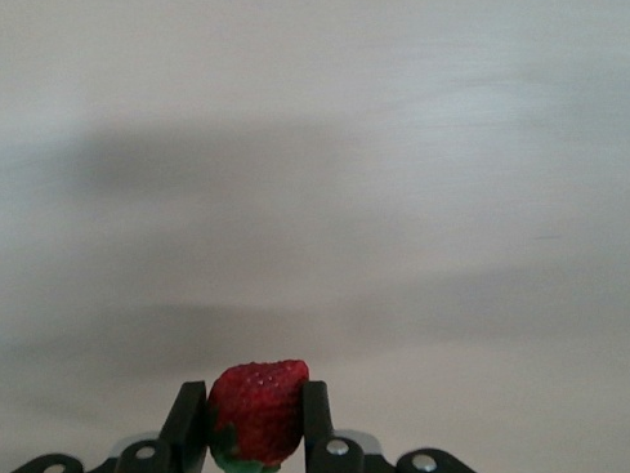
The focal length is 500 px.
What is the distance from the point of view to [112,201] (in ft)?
0.74

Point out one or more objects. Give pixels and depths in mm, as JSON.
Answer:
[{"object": "strawberry", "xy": [257, 415], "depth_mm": 142}]

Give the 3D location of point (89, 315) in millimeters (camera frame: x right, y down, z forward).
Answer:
(-110, 38, 237)

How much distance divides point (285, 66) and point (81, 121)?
0.312 ft

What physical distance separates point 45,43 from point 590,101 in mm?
240

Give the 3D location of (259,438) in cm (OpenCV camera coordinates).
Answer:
(-1.6, 5.7, 14.1)

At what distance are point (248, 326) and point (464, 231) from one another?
11.1 cm

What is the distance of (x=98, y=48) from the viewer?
8.32 inches

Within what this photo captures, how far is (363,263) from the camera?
0.23 metres

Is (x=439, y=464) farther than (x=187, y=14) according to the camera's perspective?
No

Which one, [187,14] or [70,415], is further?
[70,415]

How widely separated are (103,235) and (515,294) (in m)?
0.20

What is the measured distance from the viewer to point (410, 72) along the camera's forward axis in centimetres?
21.7

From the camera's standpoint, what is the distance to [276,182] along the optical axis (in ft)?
0.74

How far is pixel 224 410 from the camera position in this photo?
144mm

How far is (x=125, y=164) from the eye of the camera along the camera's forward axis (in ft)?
0.73

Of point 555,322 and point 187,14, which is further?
point 555,322

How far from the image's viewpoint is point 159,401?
0.25m
